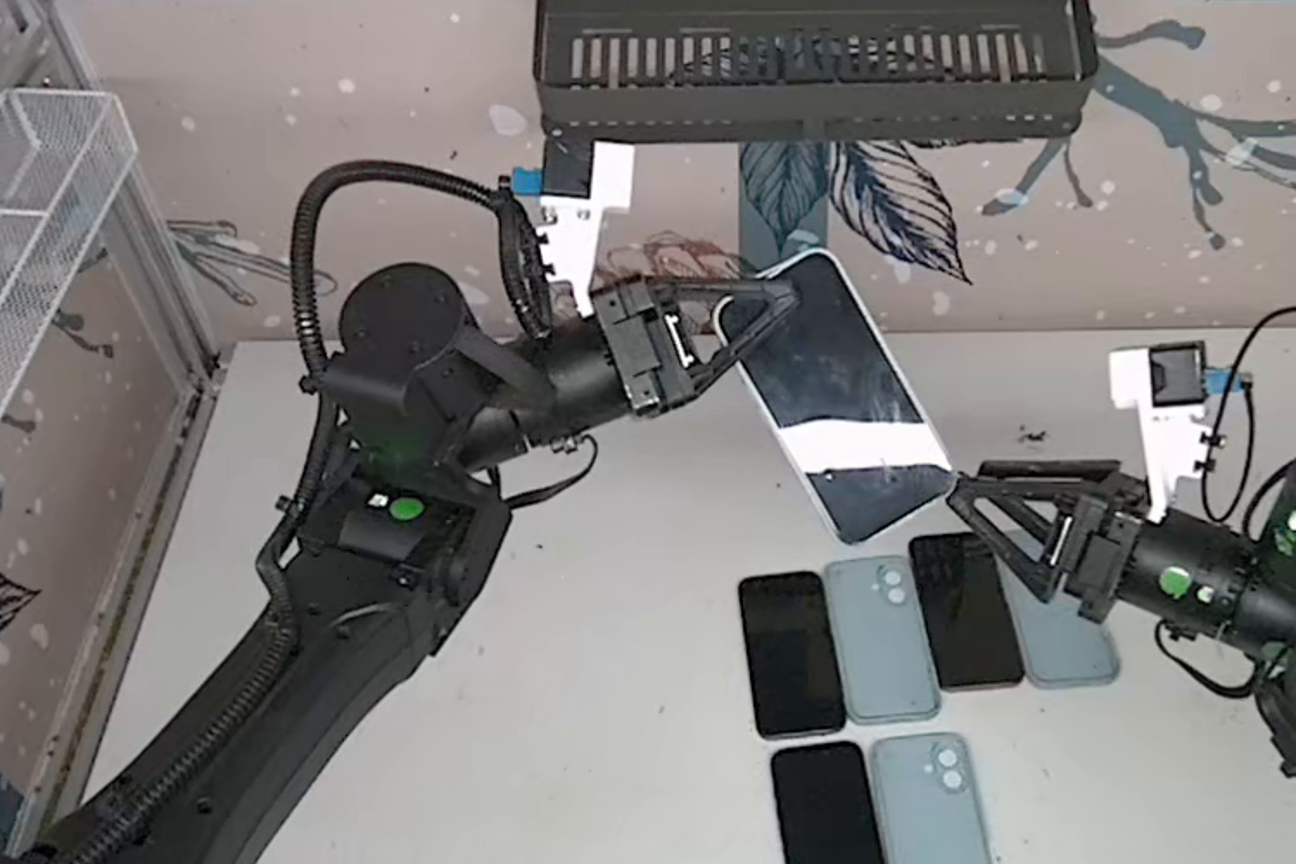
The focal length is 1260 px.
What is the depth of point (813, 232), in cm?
120.7
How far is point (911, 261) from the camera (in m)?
1.236
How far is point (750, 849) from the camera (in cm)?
90.8
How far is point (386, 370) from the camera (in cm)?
54.7
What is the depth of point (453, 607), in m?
0.607
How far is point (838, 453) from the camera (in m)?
0.661
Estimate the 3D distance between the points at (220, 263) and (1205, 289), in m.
0.970
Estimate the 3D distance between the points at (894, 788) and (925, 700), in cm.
8.0
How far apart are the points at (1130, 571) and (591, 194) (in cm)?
34.1
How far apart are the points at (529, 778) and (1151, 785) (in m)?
0.469
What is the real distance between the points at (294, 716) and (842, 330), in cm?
32.9
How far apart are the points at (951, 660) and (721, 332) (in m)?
0.455
